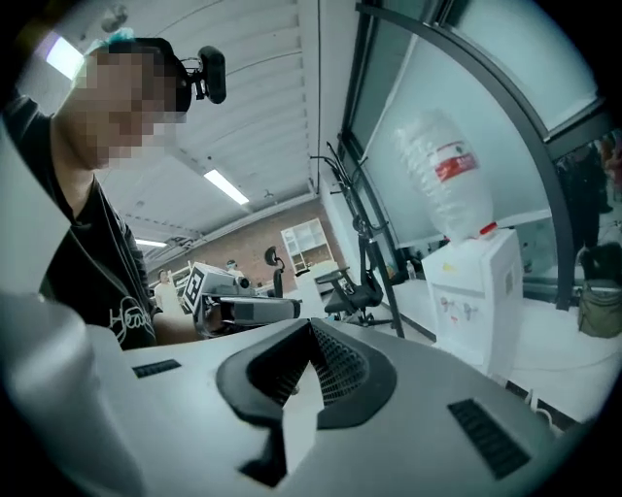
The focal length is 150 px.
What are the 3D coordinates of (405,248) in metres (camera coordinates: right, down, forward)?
(1.231, 0.028, 1.674)

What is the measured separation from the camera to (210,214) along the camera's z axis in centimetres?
307.8

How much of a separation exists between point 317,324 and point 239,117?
233.9cm

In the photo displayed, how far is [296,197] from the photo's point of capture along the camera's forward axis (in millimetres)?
3898

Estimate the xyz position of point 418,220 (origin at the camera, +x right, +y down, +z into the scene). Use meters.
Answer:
(1.084, -0.258, 1.250)

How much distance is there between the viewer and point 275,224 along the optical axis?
12.594ft

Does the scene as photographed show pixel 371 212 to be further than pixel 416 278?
Yes

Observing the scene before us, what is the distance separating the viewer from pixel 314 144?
7.389 feet

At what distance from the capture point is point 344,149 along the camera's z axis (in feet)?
6.758

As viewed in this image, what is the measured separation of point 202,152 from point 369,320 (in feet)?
10.264

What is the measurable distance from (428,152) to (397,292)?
1452mm

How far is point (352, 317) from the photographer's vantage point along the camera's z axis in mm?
1658

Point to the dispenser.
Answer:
(476, 292)

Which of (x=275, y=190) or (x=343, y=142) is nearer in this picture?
(x=343, y=142)

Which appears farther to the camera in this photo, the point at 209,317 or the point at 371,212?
the point at 371,212

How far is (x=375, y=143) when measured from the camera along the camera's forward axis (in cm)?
140.5

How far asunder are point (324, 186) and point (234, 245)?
2.776 metres

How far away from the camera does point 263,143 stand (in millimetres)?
2010
